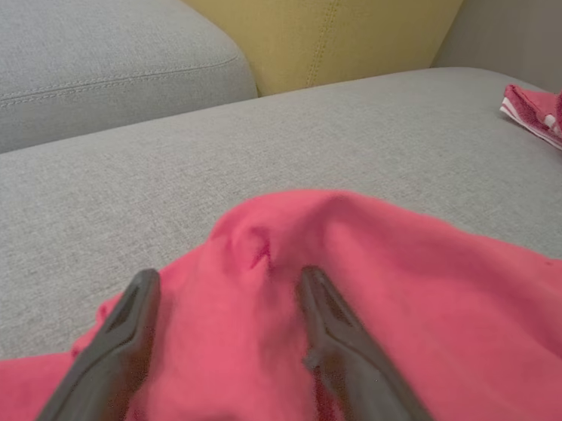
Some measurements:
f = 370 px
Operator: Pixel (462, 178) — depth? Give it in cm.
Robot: 26.8
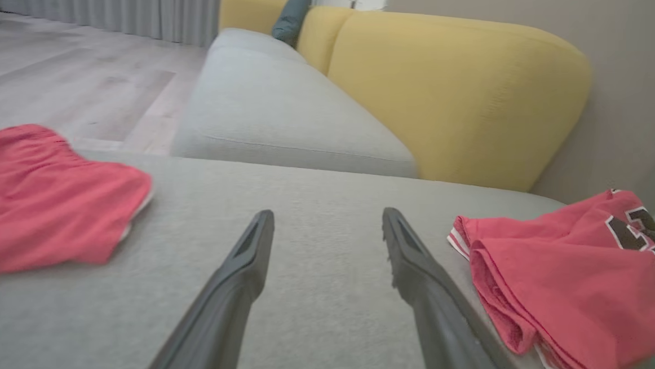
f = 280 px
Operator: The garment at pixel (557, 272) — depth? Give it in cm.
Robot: 23.6
